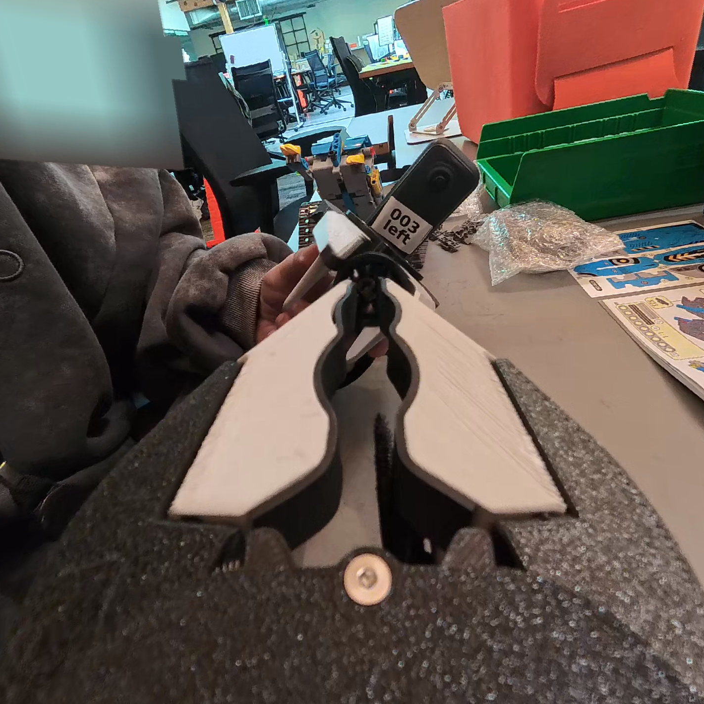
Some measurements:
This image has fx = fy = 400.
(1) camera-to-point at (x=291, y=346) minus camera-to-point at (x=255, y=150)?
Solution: About -132.3 centimeters.
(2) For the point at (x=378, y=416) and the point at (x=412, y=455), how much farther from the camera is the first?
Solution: About 23.6 centimeters.
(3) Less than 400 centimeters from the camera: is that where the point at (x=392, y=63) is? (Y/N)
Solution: Y.
